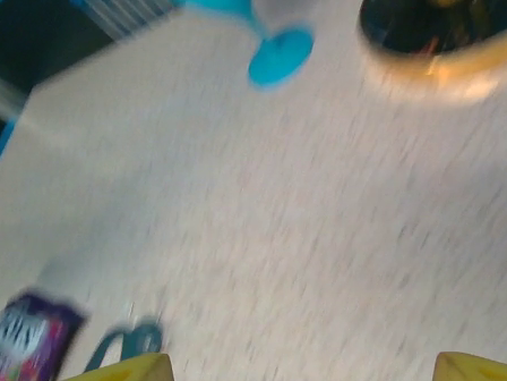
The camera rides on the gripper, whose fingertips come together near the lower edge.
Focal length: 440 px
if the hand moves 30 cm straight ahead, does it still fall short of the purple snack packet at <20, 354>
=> nope
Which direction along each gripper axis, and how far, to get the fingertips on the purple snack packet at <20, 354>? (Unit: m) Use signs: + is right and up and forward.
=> (-0.247, -0.215, 0.225)
